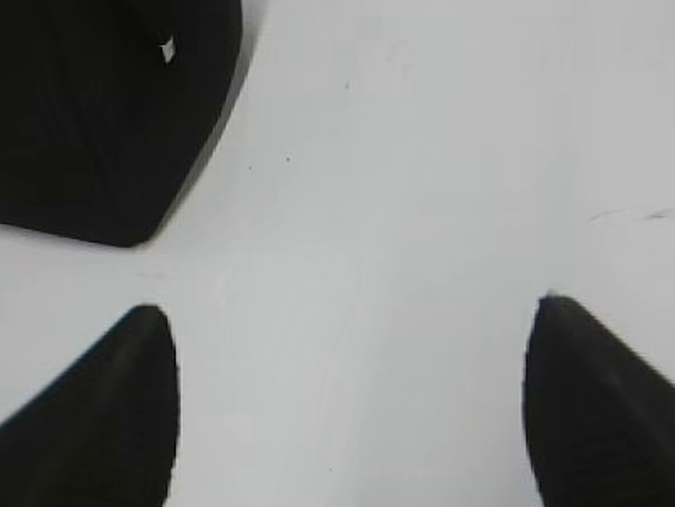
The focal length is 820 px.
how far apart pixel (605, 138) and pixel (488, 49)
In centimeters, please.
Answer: Approximately 8.5 cm.
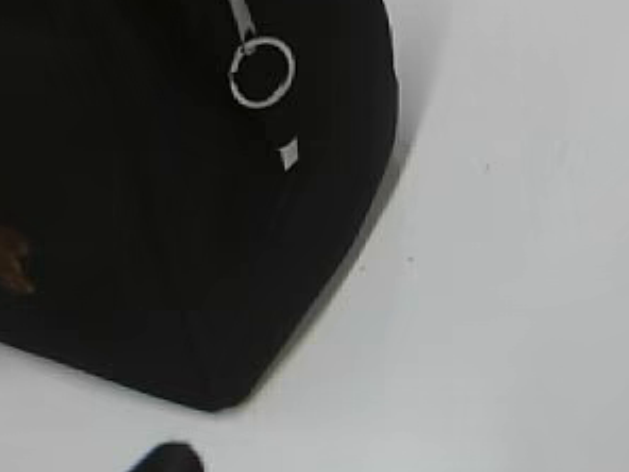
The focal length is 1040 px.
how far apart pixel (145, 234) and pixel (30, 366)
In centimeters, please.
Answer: Approximately 10.2 cm.
